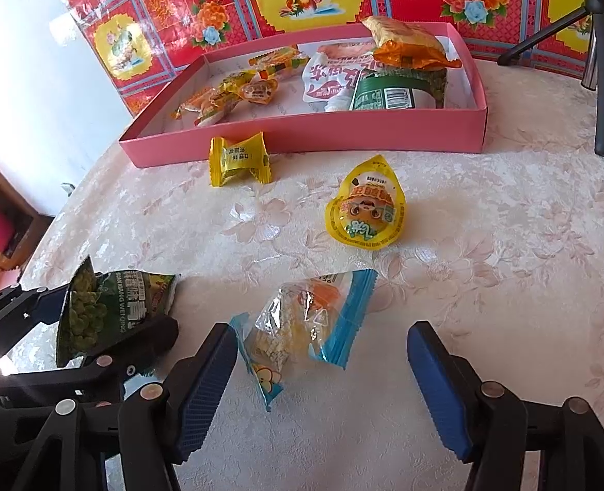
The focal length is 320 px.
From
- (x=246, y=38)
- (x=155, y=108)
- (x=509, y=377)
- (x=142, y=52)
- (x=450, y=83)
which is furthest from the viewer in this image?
(x=142, y=52)

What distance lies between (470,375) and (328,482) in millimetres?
68

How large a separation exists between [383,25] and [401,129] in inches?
3.01

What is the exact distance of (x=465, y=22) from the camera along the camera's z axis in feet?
0.70

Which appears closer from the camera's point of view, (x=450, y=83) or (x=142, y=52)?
(x=450, y=83)

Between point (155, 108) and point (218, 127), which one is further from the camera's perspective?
point (155, 108)

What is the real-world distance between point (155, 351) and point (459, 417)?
0.13 metres

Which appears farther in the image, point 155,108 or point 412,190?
point 155,108

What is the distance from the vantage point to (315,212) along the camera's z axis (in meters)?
0.17

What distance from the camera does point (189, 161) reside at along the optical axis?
0.23 meters

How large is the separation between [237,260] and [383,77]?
0.13 meters

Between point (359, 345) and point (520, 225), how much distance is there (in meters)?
0.10

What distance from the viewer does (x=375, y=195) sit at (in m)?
0.14

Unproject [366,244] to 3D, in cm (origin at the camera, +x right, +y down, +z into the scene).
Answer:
(2.8, 0.0, 13.5)

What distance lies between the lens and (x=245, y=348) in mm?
115

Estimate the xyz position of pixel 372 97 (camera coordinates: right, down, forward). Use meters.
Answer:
(0.040, -0.086, 0.166)

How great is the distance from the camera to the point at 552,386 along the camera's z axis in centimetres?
8.8

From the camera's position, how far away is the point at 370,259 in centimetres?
14.4

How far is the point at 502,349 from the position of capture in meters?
0.10

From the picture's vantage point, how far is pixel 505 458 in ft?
0.15

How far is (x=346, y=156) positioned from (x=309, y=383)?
132 millimetres

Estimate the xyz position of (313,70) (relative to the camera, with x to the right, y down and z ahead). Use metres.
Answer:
(0.007, -0.128, 0.207)

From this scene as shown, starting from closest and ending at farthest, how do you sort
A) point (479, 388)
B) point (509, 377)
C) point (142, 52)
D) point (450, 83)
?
point (479, 388), point (509, 377), point (450, 83), point (142, 52)
